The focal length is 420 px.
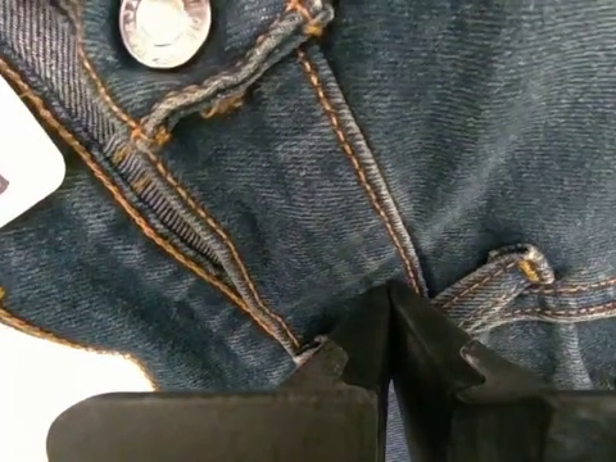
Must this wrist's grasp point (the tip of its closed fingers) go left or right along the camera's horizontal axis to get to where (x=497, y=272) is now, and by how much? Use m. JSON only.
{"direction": "right", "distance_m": 0.025}

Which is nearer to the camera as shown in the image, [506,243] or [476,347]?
[476,347]

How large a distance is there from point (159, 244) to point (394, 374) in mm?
57

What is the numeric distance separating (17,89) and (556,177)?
10.8 cm

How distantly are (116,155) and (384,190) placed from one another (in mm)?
53

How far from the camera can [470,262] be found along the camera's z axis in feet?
0.32

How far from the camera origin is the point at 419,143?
86 mm

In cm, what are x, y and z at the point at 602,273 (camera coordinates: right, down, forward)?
(7.5, 1.1, 9.8)

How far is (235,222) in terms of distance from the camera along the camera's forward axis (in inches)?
3.54

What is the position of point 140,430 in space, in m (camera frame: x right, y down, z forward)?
(-0.014, 0.017, 0.037)

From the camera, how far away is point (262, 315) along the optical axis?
98 mm

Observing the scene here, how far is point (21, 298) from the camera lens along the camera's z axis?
91 mm

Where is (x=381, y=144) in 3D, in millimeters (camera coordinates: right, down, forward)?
(15, -18, 86)

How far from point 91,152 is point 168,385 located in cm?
5.7

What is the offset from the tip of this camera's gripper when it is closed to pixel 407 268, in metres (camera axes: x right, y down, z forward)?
(0.003, -0.011, -0.012)

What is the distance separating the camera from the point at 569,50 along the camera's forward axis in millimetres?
79

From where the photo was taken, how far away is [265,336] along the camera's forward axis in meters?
0.10

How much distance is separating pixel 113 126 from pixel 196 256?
30 mm

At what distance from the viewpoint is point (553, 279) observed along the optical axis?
0.10m

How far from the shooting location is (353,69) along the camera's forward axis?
0.08m

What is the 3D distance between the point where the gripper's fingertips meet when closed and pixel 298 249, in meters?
0.03

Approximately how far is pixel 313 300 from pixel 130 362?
4.5 centimetres
